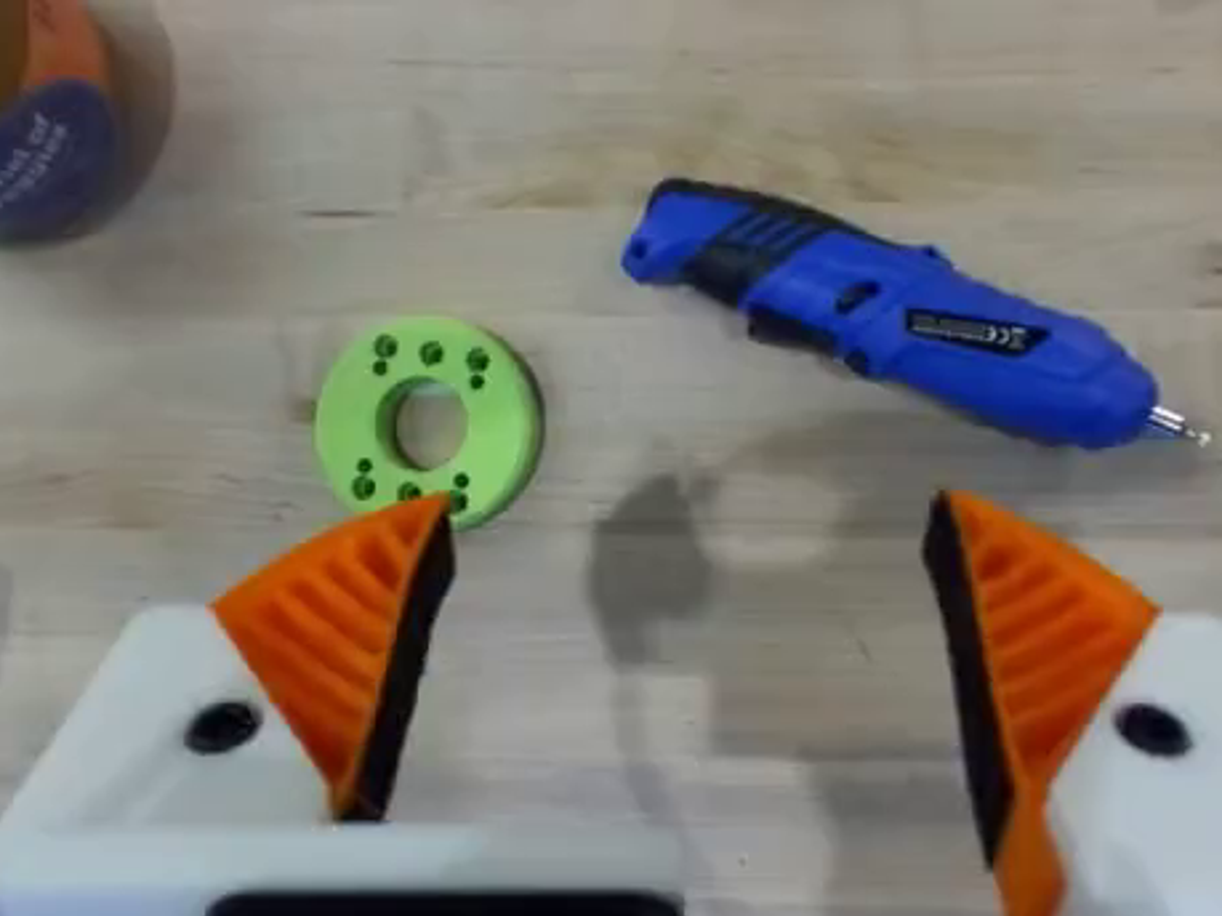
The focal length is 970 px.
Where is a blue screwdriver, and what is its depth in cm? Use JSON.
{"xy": [845, 294], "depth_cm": 35.6}
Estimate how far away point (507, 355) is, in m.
0.389
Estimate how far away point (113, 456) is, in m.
0.421
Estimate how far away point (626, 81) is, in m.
0.410
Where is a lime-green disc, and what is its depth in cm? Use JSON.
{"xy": [419, 350], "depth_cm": 39.0}
